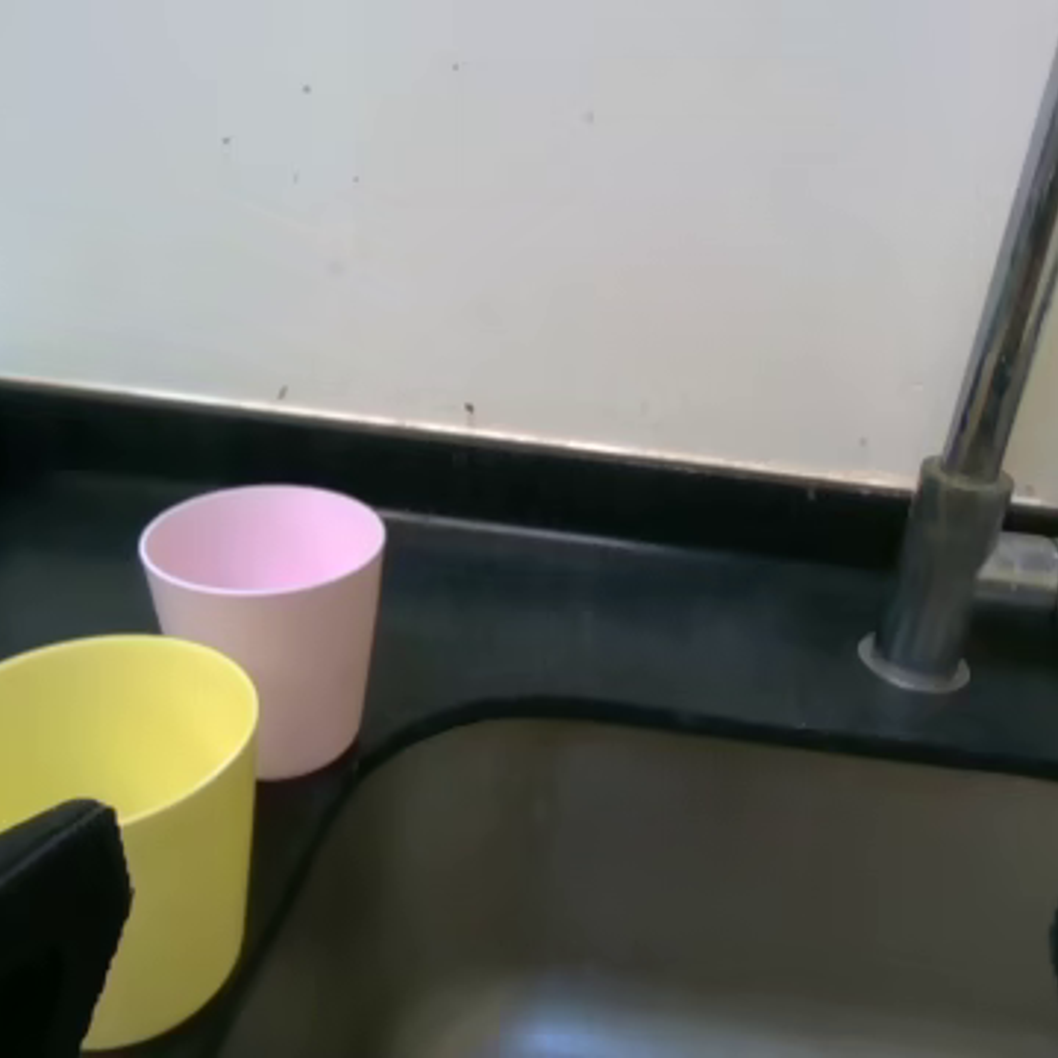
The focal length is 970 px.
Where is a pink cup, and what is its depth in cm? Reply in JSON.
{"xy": [263, 553], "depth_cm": 36.5}
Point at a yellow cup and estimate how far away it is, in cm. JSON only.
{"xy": [107, 718], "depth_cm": 27.1}
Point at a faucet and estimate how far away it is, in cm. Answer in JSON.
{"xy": [968, 562], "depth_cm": 41.5}
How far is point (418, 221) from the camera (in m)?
0.498
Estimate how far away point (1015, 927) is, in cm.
42.1
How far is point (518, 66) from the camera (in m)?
0.465
